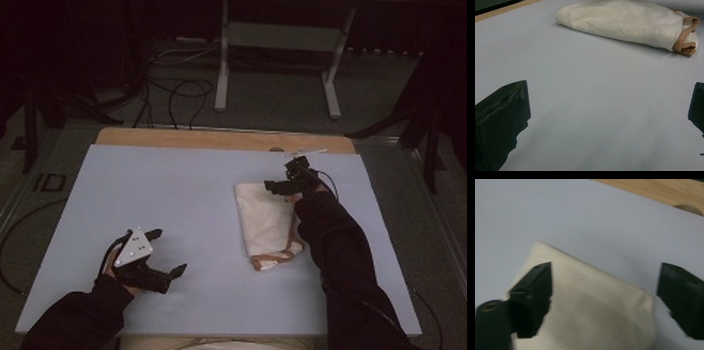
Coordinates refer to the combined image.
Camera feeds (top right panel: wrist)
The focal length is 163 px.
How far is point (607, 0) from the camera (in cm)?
29.8
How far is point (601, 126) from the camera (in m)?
0.148
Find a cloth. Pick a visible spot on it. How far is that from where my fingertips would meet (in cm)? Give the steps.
Where the fingertips would meet: pixel (607, 92), depth: about 11.4 cm
Cloth: pixel (626, 20), depth: about 25.1 cm
Ahead = object depth - fingertip depth = 25.1 - 11.4 = 13.7 cm
Right of the fingertips: about 4.1 cm
Down from the fingertips: about -10.2 cm
Straight-line distance = sqrt(ahead^2 + right^2 + down^2) = sqrt(13.7^2 + 4.1^2 + (-10.2)^2) = 17.6 cm
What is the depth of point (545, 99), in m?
0.173
